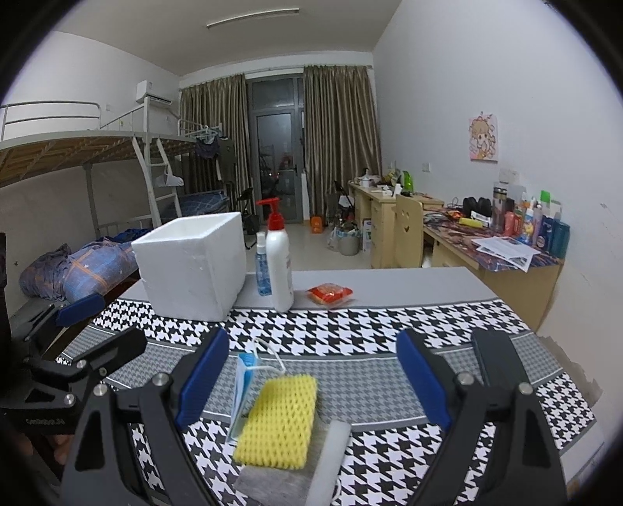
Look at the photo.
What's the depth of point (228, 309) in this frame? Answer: ~0.43m
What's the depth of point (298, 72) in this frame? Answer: ~2.97m
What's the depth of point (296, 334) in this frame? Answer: ~0.37m
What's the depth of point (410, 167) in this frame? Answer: ~2.36m
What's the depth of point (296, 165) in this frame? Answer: ~3.73m
